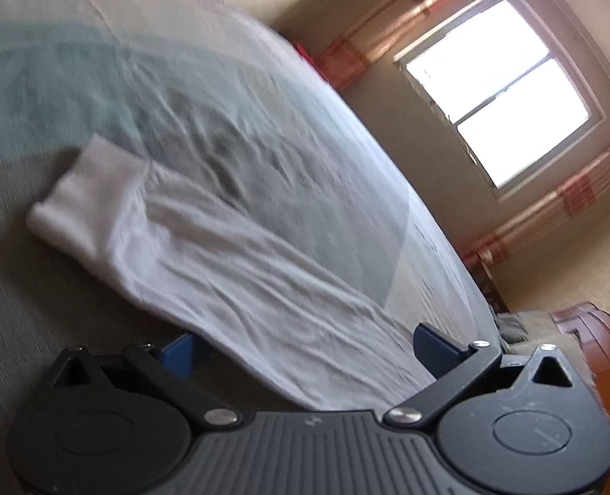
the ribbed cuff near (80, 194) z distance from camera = 12.7 centimetres
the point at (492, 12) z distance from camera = 175.5 centimetres
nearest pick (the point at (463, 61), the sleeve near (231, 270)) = the sleeve near (231, 270)
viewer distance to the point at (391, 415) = 6.3 centimetres
